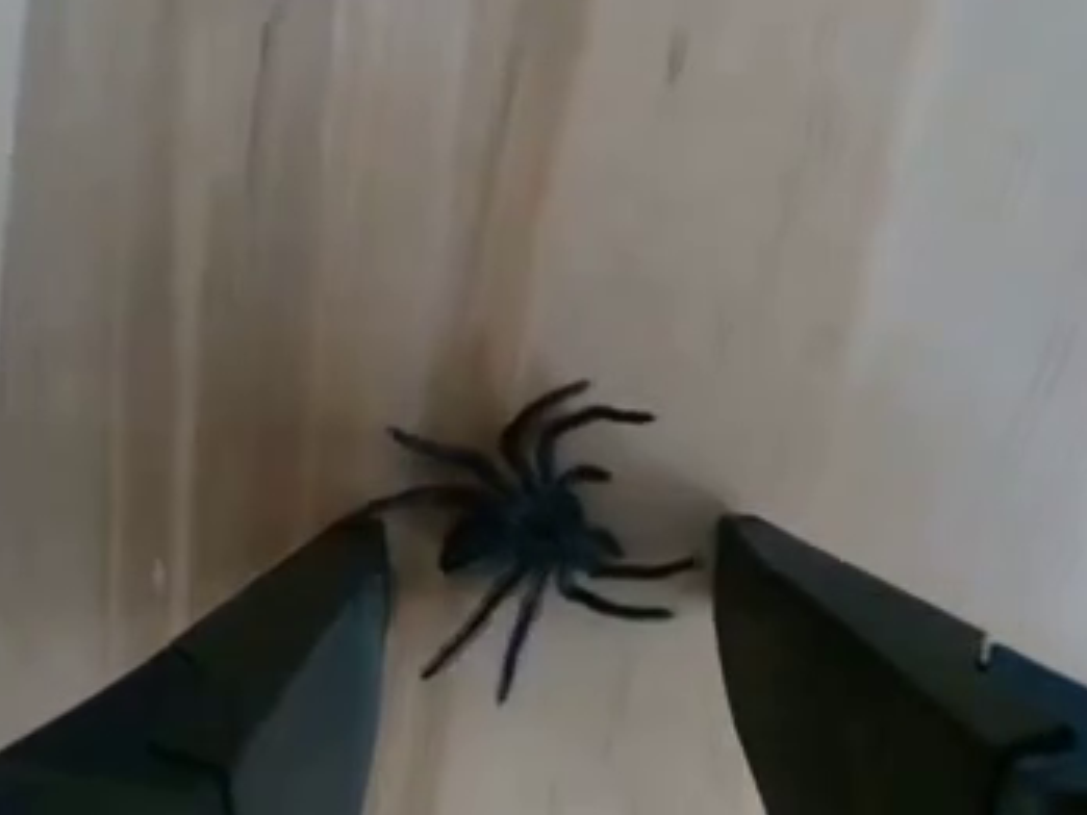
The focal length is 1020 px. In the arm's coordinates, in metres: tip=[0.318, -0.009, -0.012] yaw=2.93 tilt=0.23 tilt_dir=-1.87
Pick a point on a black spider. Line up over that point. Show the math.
Black spider: at (526, 526)
Where the gripper would land: (561, 555)
Offset right in the picture ≈ -0.004 m
Offset up in the picture ≈ 0.003 m
Picture right, in the arm's axes = (cos(yaw), sin(yaw)) = (cos(2.93), sin(2.93)) = (-0.978, 0.210)
Picture up, in the arm's axes = (-sin(yaw), cos(yaw)) = (-0.210, -0.978)
Move = offset right × picture right + offset up × picture up = -0.004 × (-0.978, 0.210) + 0.003 × (-0.210, -0.978) = (0.003, -0.004) m
New position = tip + move = (0.318, -0.009) + (0.003, -0.004) = (0.321, -0.013) m
Length of the move = √(0.003² + (-0.004)²) = 0.005 m
Lined up before the move (within 0.02 m)? 0.005 < 0.02, so yes
